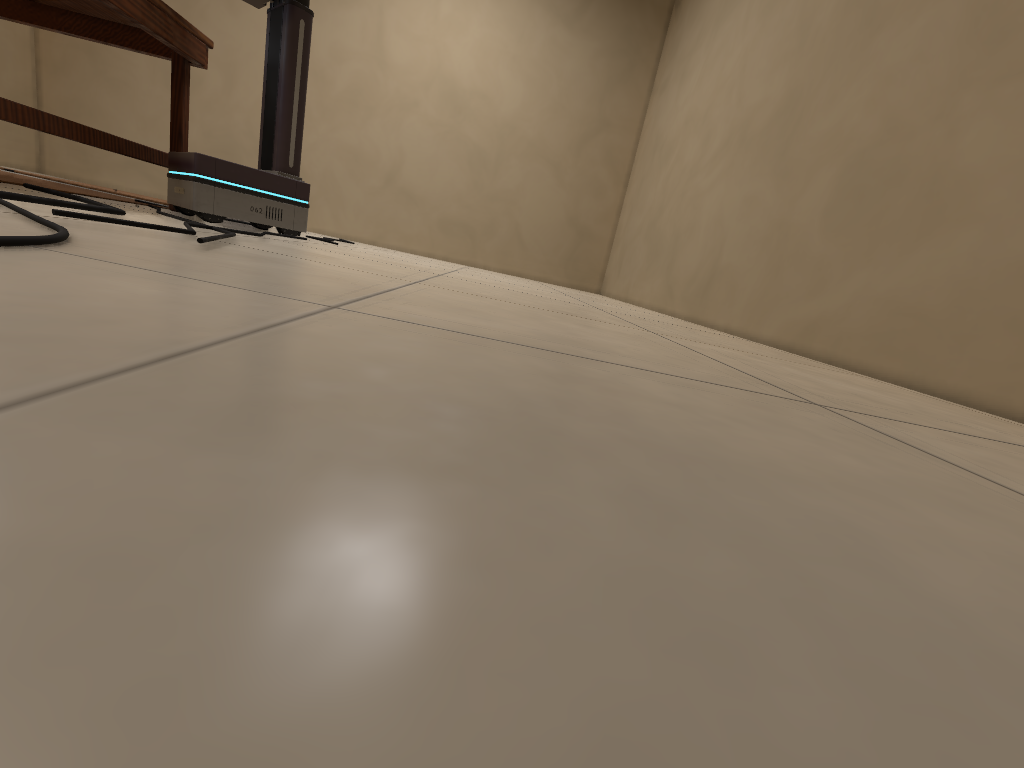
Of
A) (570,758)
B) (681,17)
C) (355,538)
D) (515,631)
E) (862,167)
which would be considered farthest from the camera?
(681,17)

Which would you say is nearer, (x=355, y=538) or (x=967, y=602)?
(x=355, y=538)

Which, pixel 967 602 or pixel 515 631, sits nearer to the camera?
pixel 515 631

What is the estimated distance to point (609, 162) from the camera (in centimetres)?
400.3

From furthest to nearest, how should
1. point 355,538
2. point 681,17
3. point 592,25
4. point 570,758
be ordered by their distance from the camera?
point 592,25 → point 681,17 → point 355,538 → point 570,758

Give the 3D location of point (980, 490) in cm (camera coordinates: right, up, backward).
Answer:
(34.9, -7.9, -33.8)

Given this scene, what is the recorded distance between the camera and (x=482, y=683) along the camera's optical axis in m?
0.097

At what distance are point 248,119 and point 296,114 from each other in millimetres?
2492

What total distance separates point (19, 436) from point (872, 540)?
0.338 m

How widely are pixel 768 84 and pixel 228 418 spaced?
104.24 inches

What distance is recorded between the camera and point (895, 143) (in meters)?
1.317

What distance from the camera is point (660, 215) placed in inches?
122.19

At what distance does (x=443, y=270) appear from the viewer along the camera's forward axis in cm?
210.5

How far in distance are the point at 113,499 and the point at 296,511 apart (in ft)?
0.158

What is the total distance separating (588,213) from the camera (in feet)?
13.470

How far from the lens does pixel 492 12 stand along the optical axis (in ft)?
12.029

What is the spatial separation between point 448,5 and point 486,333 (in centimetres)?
430.3

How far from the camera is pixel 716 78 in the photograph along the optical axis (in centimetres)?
262.6

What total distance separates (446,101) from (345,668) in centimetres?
447.7

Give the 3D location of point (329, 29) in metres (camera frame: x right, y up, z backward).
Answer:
(-1.464, 2.844, -3.642)

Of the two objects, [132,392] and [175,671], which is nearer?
[175,671]

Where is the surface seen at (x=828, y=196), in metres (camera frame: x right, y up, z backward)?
(1.078, 0.638, -1.546)

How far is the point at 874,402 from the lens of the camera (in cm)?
72.1
